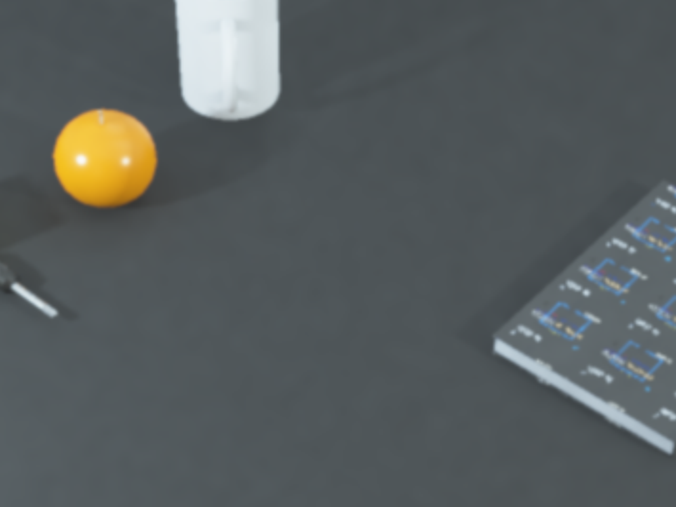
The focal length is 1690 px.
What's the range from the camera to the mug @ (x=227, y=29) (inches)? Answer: 47.5 inches
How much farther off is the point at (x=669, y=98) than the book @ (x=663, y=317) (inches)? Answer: 7.8 inches
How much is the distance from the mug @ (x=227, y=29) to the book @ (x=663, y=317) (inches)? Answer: 14.4 inches
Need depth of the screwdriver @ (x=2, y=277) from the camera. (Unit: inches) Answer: 44.6 inches
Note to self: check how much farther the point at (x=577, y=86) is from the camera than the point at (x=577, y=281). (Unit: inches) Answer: 7.2 inches
